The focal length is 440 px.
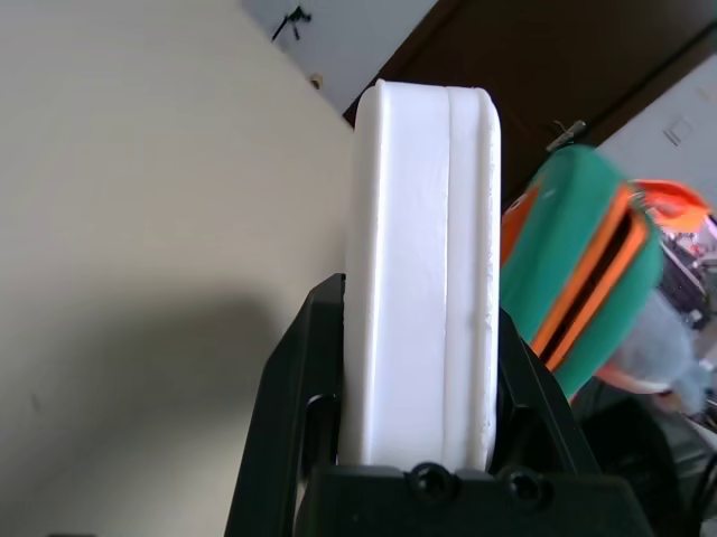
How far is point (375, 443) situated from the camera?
7.6 cm

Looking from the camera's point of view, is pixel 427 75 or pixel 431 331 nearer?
pixel 431 331

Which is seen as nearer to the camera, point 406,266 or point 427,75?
point 406,266

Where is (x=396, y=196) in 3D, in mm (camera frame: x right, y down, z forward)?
(7, -14, 81)

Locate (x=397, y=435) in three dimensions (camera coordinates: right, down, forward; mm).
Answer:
(7, 29, 77)

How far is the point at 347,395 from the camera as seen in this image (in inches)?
3.17

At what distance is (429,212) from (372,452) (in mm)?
44

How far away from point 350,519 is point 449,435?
0.027m

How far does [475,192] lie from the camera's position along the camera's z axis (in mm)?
82

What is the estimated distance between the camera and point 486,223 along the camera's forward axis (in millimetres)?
82

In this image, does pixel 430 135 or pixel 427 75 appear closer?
pixel 430 135

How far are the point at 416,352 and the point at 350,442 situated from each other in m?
0.020

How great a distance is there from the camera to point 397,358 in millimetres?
78

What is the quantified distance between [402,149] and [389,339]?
0.115ft

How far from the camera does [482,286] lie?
0.081 meters

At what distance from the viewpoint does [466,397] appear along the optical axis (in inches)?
3.08

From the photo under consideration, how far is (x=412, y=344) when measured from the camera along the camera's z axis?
0.259 feet

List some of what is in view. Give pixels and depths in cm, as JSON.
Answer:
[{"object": "case", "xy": [421, 245], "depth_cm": 8.1}]
